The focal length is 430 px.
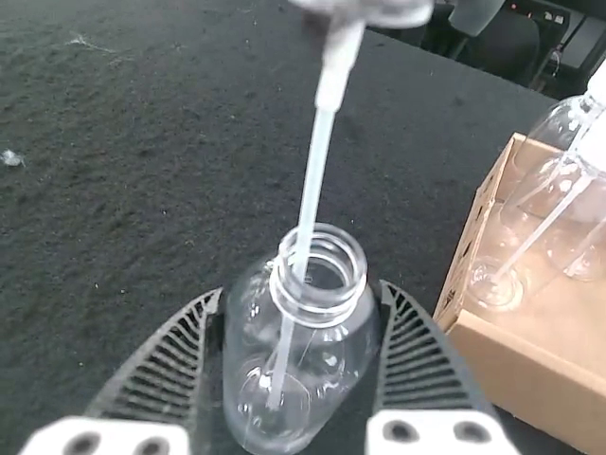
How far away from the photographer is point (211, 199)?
10.33 inches

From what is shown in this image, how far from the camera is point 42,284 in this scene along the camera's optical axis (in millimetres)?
221

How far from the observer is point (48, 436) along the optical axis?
0.236 ft

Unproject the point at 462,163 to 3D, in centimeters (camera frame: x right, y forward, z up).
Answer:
(11.5, 30.2, 4.2)

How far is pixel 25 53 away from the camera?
1.079 feet

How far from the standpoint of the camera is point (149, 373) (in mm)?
93

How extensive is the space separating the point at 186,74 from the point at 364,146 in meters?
0.148

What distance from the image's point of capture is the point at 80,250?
235 millimetres

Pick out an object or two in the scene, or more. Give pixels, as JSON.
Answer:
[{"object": "clear open bottle", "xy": [298, 365]}]

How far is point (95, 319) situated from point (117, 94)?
0.565ft

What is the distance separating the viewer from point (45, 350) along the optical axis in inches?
7.98

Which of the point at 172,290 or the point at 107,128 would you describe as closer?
the point at 172,290

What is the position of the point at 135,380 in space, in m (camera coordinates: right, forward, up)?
(-0.034, 0.090, -0.033)

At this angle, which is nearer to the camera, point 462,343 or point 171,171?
point 462,343

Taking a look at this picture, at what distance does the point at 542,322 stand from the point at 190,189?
8.62 inches

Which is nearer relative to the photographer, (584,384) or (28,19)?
(584,384)

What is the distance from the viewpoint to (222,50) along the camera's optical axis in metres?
0.354
